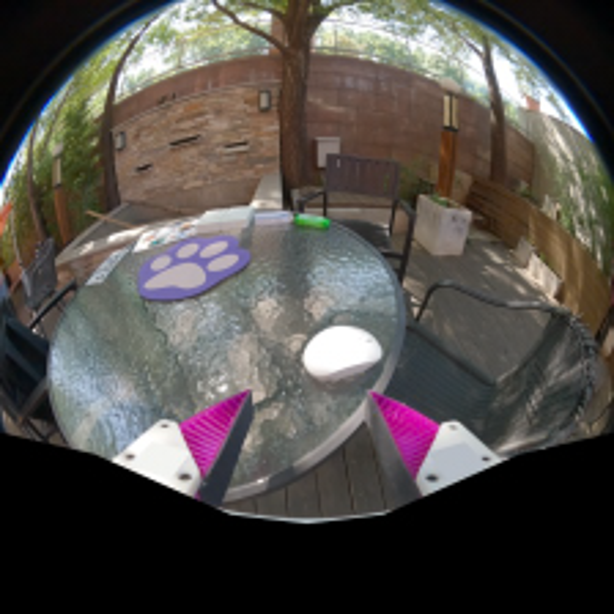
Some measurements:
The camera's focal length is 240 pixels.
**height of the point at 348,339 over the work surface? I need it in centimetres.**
3.3 centimetres

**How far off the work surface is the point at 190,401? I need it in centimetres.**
0.0 centimetres

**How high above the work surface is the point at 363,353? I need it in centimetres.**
3.0 centimetres

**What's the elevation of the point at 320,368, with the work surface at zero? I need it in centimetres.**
2.1 centimetres

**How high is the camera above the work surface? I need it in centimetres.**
24.2 centimetres

